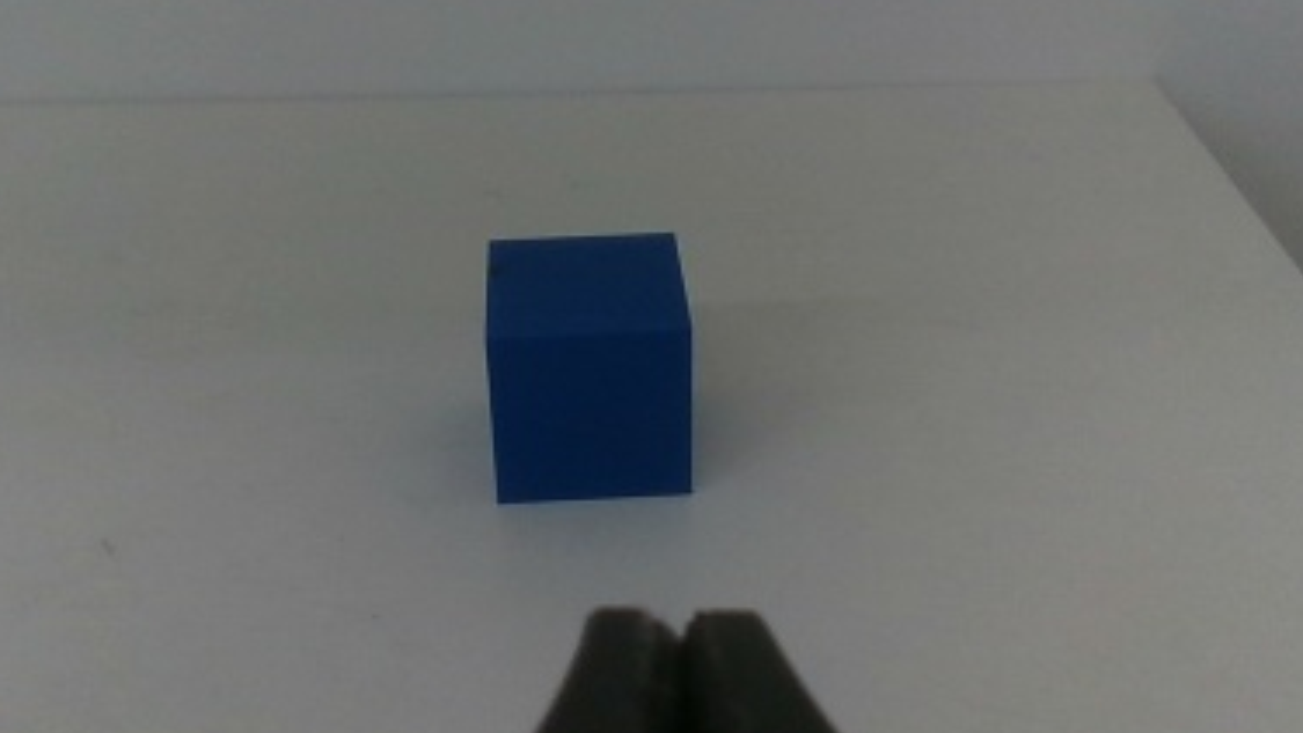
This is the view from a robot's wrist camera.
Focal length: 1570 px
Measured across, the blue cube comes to 0.049 metres.
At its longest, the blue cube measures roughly 0.070 metres.
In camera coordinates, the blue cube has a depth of 0.382 metres.
